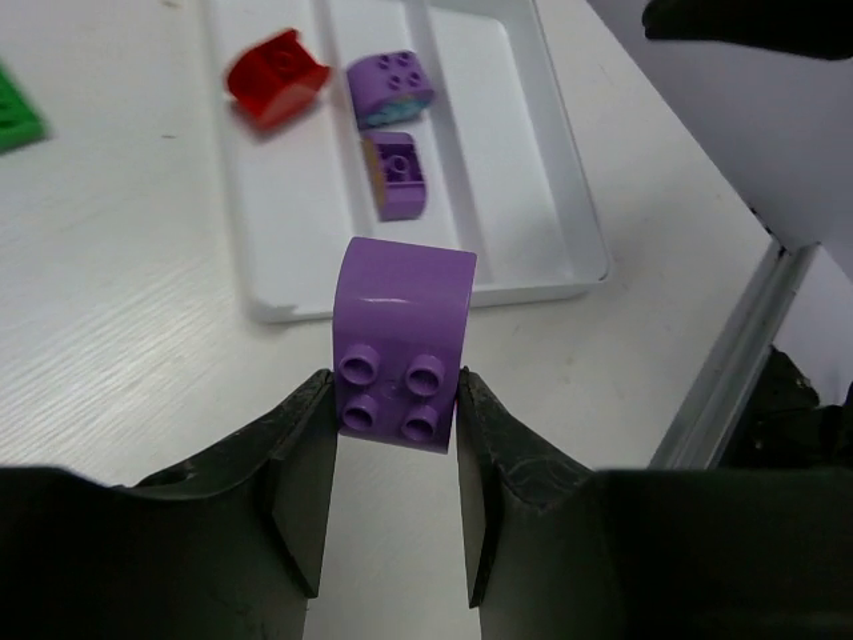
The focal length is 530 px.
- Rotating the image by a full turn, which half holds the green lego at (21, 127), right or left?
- left
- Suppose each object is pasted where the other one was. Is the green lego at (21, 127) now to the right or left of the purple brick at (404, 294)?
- right
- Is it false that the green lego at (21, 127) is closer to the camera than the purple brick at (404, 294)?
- yes
